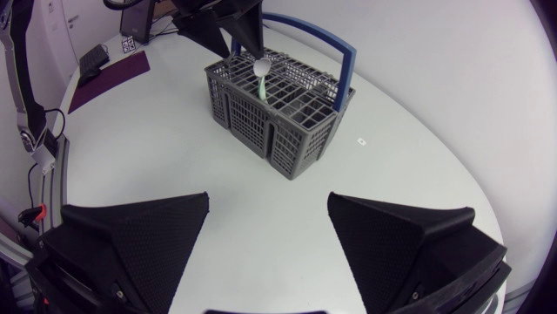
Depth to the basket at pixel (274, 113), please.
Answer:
About 24.1 centimeters.
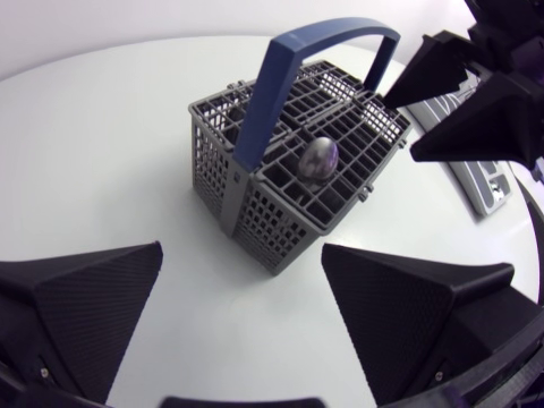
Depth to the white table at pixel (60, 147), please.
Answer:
About 26.4 centimeters.
